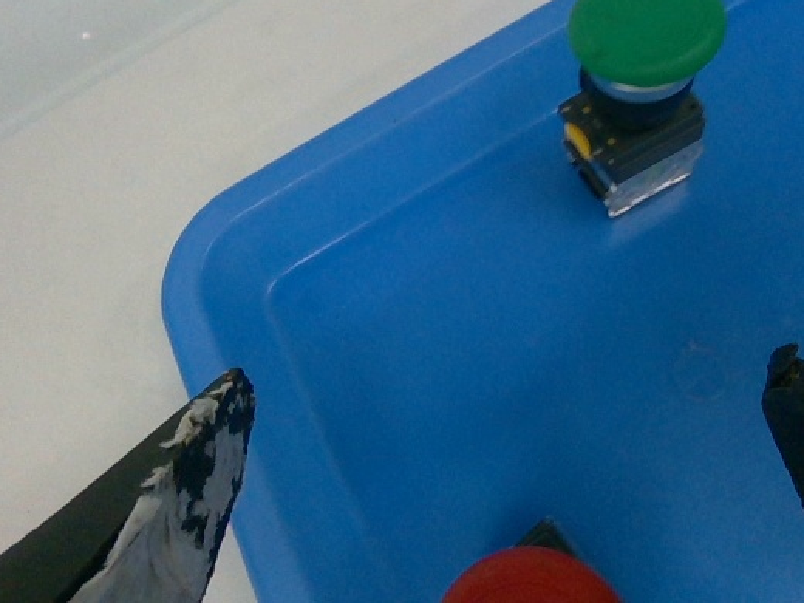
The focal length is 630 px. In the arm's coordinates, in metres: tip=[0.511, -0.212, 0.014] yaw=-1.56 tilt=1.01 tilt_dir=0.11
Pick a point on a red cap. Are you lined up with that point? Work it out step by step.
Red cap: pixel (531, 577)
Spot straight below the gripper: (549, 470)
Gap right in the image ≈ -0.001 m
Gap up in the image ≈ -0.028 m
Image right, in the arm's axes = (cos(yaw), sin(yaw)) = (cos(-1.56), sin(-1.56)) = (0.011, -1.000)
Image up, in the arm's axes = (-sin(yaw), cos(yaw)) = (1.000, 0.011)
Move = gap right × image right + gap up × image up = -0.001 × (0.011, -1.000) + (-0.028) × (1.000, 0.011) = (-0.028, 0.001) m
New position = tip + move = (0.511, -0.212) + (-0.028, 0.001) = (0.483, -0.211) m
Distance to move = √((-0.028)² + 0.001²) = 0.028 m
Lined up (within 0.02 m)? 0.028 ≥ 0.02, so no
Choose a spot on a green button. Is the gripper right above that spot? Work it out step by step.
Green button: pixel (647, 23)
Spot straight below the gripper: (549, 470)
Gap right in the image ≈ 0.036 m
Gap up in the image ≈ 0.092 m
Image right, in the arm's axes = (cos(yaw), sin(yaw)) = (cos(-1.56), sin(-1.56)) = (0.011, -1.000)
Image up, in the arm's axes = (-sin(yaw), cos(yaw)) = (1.000, 0.011)
Move = gap right × image right + gap up × image up = 0.036 × (0.011, -1.000) + 0.092 × (1.000, 0.011) = (0.092, -0.035) m
New position = tip + move = (0.511, -0.212) + (0.092, -0.035) = (0.603, -0.247) m
Distance to move = √(0.092² + (-0.035)²) = 0.098 m
Lined up (within 0.02 m)? 0.098 ≥ 0.02, so no
